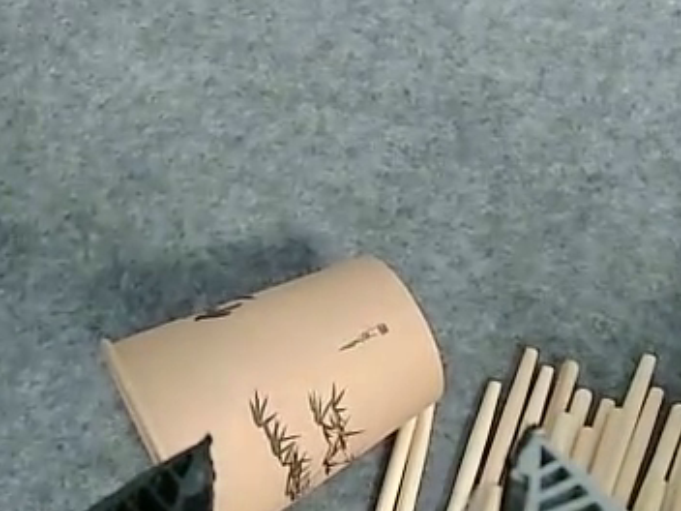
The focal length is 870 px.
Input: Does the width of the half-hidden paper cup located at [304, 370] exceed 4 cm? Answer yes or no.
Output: Yes
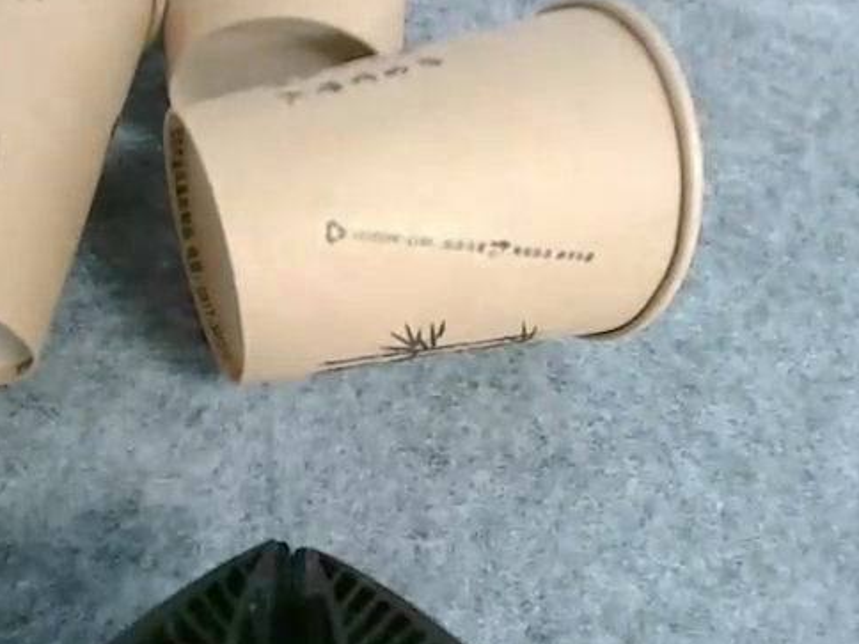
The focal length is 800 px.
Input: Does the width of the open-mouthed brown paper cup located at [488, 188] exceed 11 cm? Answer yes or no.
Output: No
